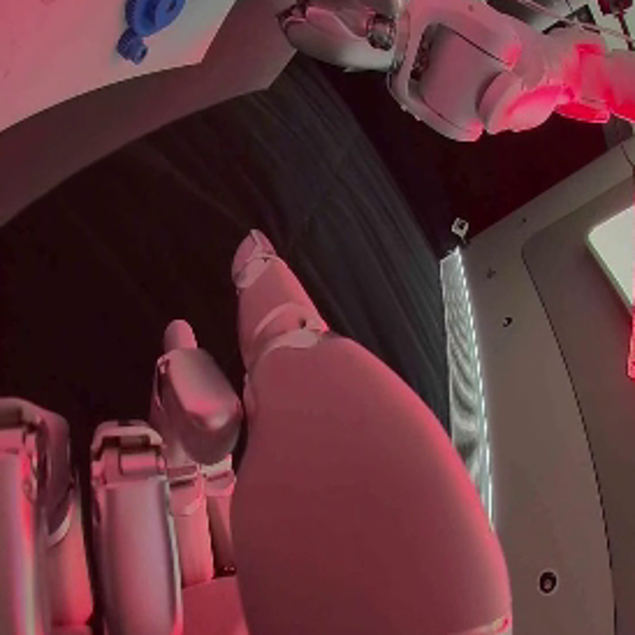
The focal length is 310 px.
Prompt: Which is further into the scene, the surface at 492,404 or the surface at 392,149? Answer in a sentence.
Response: The surface at 392,149 is further.

Prompt: Would you say the surface at 422,188 sits under 1.4 meters away from the camera? (Y/N)
Response: N

Prompt: So which is further, the surface at 455,207 or the surface at 77,123? Answer in a sentence.
Response: The more distant is the surface at 455,207.

Prompt: If you stretched a string from the surface at 77,123 straight to the surface at 455,207, how long would it be? Tell me briefly.
Response: ~3.20 meters

